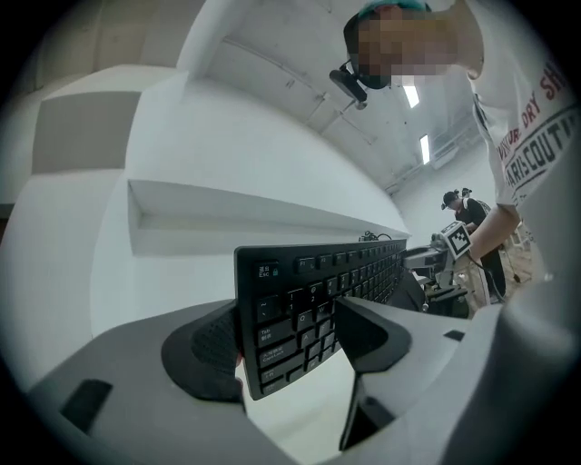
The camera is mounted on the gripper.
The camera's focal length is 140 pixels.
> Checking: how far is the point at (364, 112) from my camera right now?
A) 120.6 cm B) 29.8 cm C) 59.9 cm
A
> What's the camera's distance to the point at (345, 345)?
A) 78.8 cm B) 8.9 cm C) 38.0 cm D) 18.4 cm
B
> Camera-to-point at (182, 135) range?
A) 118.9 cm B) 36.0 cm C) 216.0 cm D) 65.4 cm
B
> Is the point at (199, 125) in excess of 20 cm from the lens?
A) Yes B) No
A
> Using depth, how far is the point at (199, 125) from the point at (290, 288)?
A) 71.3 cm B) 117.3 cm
A
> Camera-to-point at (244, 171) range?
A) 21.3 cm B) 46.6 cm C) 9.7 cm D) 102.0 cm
B
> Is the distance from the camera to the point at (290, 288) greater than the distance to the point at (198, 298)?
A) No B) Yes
A
